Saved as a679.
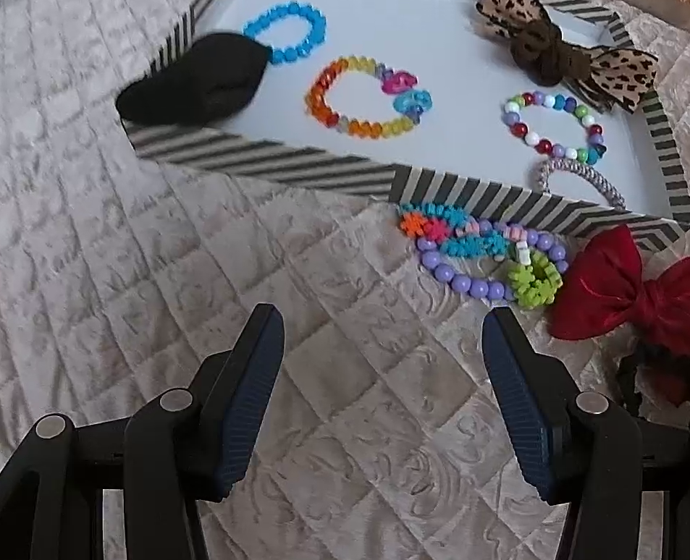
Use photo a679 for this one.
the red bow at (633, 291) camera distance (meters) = 0.196
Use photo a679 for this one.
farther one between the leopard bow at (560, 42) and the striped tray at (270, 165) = leopard bow
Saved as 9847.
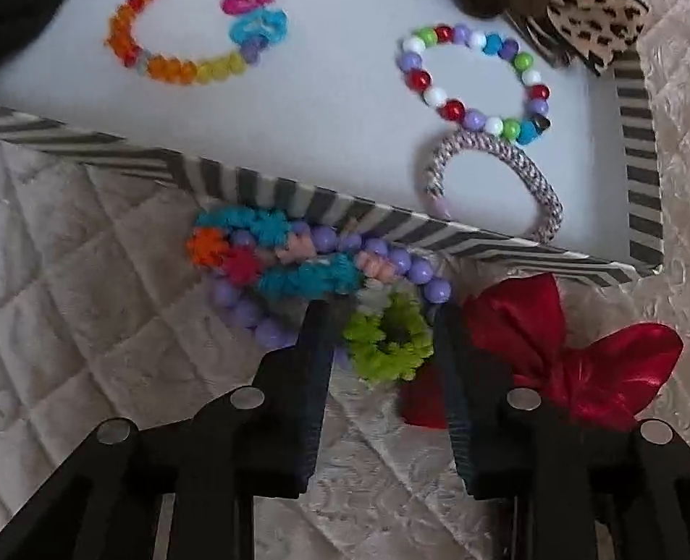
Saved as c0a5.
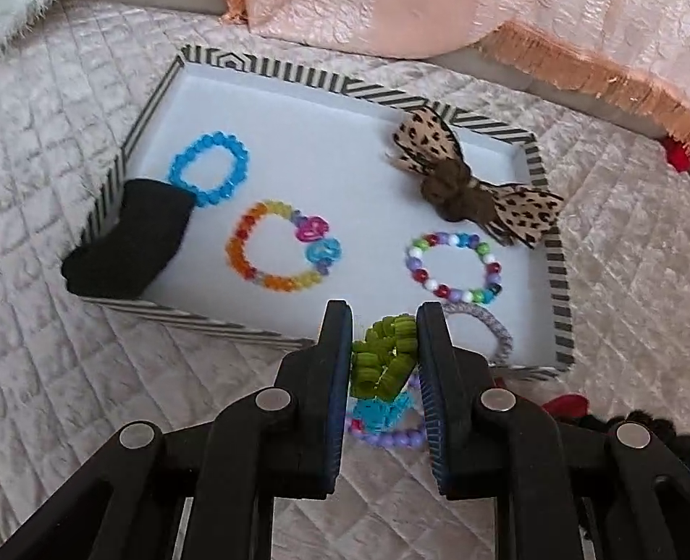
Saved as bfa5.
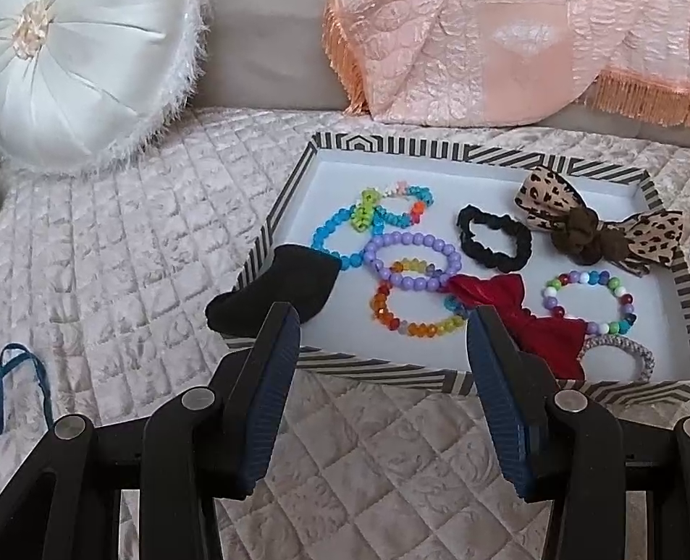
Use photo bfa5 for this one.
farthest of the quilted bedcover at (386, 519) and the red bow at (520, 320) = red bow
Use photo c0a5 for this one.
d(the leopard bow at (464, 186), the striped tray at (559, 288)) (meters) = 0.106
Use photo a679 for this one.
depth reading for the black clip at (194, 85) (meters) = 0.187
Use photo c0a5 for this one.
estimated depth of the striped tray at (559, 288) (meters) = 0.306
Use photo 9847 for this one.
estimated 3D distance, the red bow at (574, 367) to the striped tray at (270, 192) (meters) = 0.118
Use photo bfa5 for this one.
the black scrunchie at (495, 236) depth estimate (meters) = 0.353
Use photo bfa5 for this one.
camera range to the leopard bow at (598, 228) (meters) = 0.313
